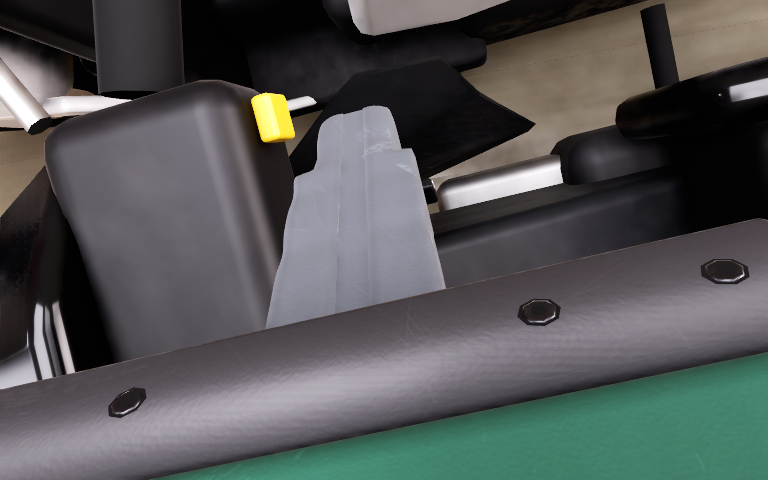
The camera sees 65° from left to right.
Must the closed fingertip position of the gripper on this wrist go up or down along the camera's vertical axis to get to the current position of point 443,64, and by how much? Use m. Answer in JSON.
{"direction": "up", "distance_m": 0.161}

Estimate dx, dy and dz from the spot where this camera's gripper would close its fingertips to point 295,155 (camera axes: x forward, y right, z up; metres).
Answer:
(0.305, -0.065, 0.040)

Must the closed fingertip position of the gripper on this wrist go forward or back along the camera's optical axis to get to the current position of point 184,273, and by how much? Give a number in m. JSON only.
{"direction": "forward", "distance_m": 0.042}

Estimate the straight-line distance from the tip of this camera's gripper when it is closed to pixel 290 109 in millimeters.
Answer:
850

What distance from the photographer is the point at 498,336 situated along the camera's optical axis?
0.067 meters

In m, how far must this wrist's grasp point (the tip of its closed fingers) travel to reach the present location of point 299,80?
0.874

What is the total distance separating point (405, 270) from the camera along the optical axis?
0.332 ft

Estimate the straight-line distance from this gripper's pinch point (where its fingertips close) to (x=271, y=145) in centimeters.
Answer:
7.5

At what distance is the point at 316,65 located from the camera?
1.007 meters

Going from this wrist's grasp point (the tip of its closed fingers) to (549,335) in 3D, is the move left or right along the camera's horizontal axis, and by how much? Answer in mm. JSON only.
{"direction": "right", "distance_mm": 24}

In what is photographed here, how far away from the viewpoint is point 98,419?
7.2 cm

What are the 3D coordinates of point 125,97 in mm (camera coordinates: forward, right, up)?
(259, -111, 61)

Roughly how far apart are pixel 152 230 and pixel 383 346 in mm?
178

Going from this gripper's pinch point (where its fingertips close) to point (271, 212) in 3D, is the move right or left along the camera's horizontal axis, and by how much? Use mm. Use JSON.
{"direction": "left", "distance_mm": 37}

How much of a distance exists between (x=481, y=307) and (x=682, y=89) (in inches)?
21.80

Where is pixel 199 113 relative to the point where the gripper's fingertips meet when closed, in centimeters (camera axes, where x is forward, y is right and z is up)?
(3.3, -6.0, 1.7)

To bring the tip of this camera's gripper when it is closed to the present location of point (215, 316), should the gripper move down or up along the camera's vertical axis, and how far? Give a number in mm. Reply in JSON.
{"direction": "down", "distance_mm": 57}

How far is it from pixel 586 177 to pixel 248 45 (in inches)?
23.81

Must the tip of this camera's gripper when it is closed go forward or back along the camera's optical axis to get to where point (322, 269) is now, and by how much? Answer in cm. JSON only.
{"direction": "back", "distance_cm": 7.6}

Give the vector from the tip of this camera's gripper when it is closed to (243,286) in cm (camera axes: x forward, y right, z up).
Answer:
(4.0, -4.6, -4.5)
